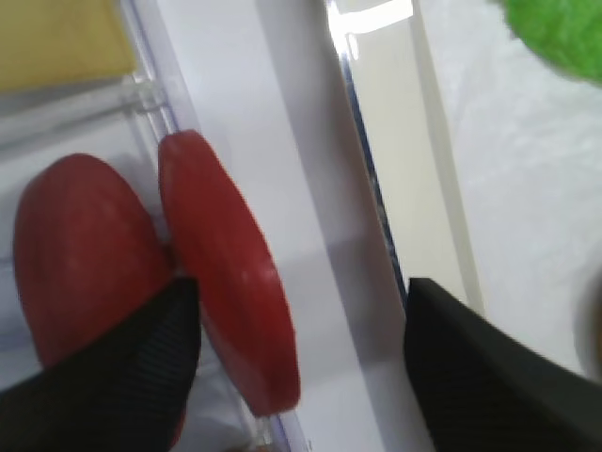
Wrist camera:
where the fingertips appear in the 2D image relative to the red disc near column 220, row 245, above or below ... below
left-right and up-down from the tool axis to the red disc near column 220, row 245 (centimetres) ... left: 2 / up: 2
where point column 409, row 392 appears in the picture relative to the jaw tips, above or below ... below
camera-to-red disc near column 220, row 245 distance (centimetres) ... 11
